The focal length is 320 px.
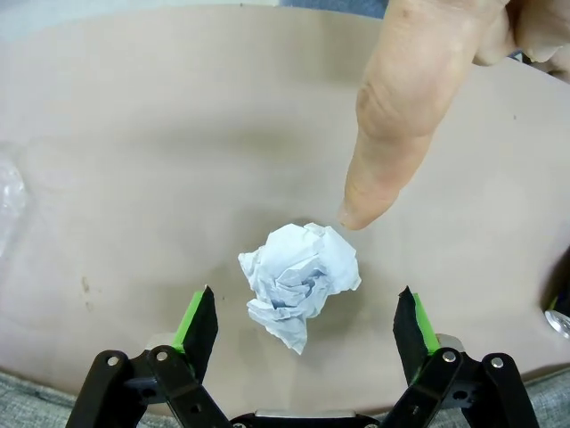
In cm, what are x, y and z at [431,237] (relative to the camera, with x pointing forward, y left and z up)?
(17.8, -8.4, -1.2)

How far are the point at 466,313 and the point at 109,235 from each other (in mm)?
225

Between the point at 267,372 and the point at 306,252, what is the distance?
0.09 m

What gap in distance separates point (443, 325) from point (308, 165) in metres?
0.13

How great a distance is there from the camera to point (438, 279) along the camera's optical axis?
18.0cm

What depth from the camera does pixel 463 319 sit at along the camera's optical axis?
0.605 ft

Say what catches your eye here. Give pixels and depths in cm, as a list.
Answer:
- crumpled white paper ball (302, 280): 14.6 cm
- table (134, 177): 16.3 cm

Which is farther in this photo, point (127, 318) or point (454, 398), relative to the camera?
point (127, 318)

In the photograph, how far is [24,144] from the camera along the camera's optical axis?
15.5 centimetres

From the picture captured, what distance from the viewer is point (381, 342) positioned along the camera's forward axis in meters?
0.18

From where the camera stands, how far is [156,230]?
16.6 centimetres

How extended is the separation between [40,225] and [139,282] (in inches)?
3.05

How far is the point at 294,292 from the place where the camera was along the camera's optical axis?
147 mm

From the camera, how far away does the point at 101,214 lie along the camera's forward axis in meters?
0.16

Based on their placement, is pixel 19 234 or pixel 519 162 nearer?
pixel 19 234

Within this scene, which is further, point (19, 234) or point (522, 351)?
point (522, 351)

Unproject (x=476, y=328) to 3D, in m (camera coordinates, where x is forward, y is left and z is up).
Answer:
(0.186, -0.128, -0.075)

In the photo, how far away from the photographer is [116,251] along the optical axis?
16.5cm
